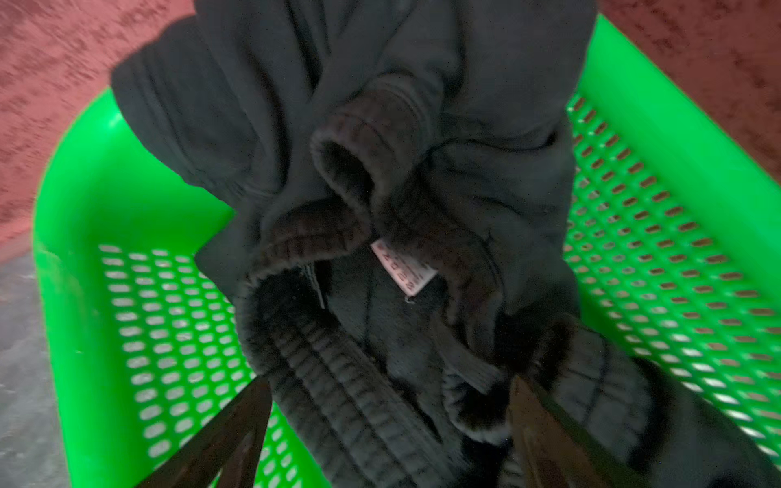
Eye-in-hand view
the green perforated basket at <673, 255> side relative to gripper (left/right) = right
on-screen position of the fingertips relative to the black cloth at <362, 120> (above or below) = below
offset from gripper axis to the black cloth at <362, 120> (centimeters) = left: 0.9, up: 7.5
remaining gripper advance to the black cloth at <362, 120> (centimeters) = 7.1
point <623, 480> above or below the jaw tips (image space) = below
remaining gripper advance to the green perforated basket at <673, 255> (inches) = 1.7
